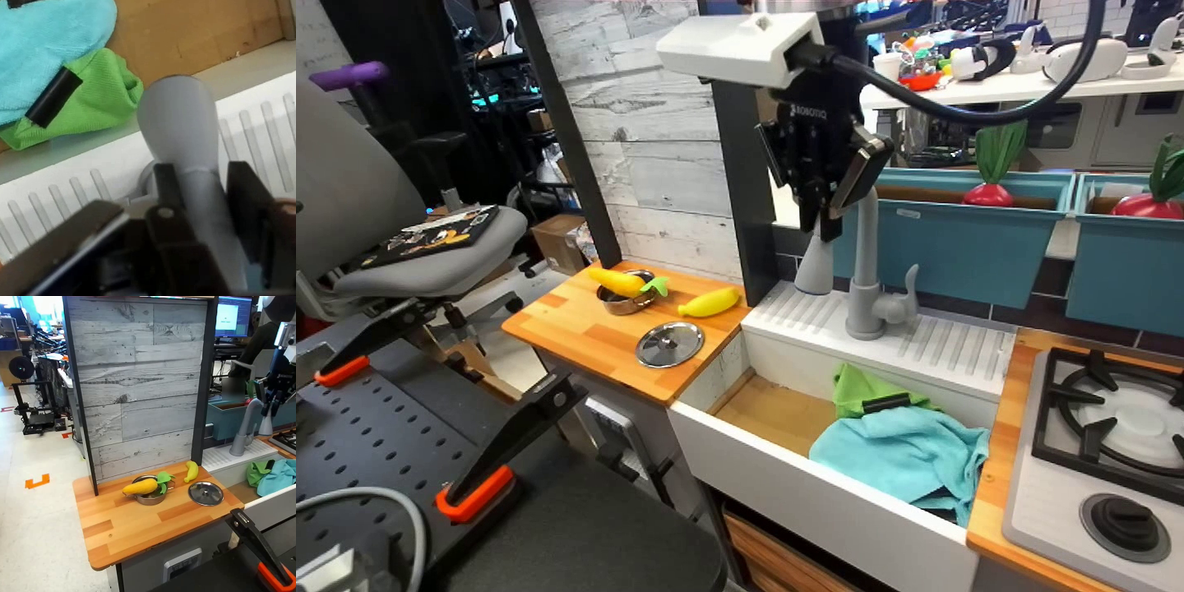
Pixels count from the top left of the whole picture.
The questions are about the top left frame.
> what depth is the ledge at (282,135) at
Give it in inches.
Approx. 14.4 inches
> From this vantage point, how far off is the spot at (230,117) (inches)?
Approx. 14.1 inches
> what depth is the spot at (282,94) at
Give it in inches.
Approx. 13.9 inches
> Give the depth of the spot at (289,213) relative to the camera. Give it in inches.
Approx. 5.0 inches
